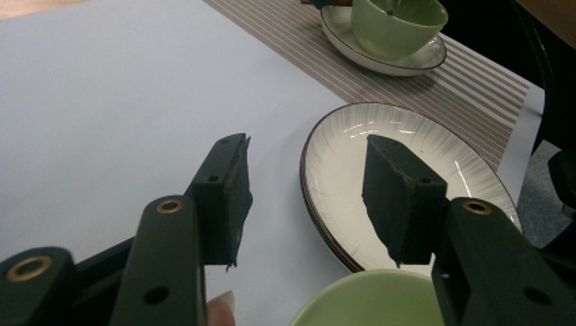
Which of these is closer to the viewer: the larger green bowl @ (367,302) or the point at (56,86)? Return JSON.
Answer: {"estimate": "larger green bowl @ (367,302)"}
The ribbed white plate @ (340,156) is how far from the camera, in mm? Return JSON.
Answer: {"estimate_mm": 260}
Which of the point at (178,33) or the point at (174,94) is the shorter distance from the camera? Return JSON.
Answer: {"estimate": "point at (174,94)"}
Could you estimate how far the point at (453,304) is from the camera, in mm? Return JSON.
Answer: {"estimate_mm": 65}
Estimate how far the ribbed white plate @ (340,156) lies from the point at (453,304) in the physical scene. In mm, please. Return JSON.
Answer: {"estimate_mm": 199}
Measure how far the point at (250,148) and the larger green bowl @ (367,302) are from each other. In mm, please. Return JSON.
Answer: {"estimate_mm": 165}
